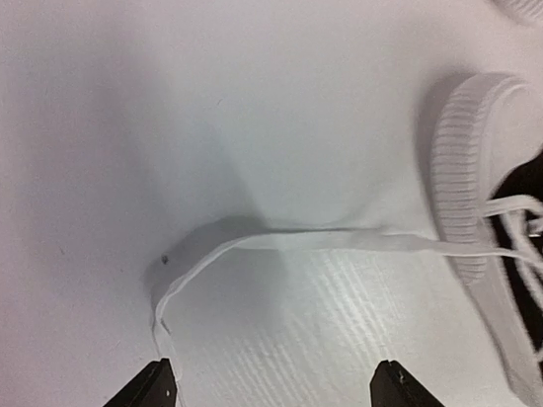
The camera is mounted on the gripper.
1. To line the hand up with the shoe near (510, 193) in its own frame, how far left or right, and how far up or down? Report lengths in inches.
right: 4.5, up: 1.4
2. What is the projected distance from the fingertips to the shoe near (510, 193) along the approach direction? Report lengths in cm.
6.5
